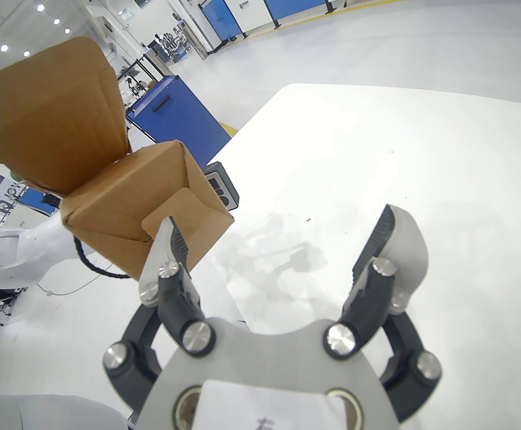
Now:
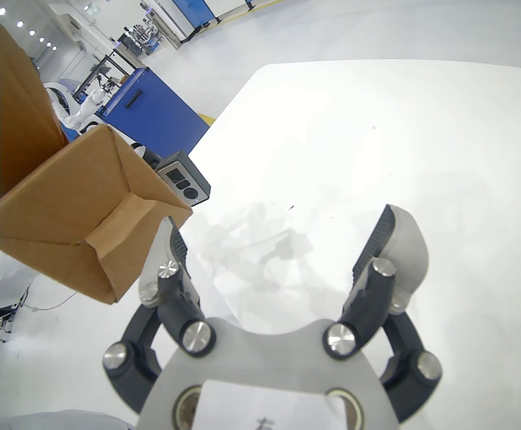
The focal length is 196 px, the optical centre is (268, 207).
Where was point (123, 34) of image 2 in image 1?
[154, 41]
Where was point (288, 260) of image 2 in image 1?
[302, 272]
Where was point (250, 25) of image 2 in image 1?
[276, 42]
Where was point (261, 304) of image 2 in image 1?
[272, 313]
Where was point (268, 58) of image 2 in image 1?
[290, 75]
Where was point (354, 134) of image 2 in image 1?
[375, 158]
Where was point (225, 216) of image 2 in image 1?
[242, 224]
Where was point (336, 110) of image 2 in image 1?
[358, 133]
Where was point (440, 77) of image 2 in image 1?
[462, 110]
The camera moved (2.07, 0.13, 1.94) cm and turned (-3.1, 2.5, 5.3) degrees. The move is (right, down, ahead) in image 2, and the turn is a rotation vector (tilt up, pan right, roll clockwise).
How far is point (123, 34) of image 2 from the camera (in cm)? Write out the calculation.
Match in image 1: (154, 41)
Lens distortion: too large to triangulate
Depth ≈ 449.0 cm
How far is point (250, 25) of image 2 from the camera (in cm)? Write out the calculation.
Match in image 1: (276, 42)
Lens distortion: too large to triangulate
Depth ≈ 314.9 cm
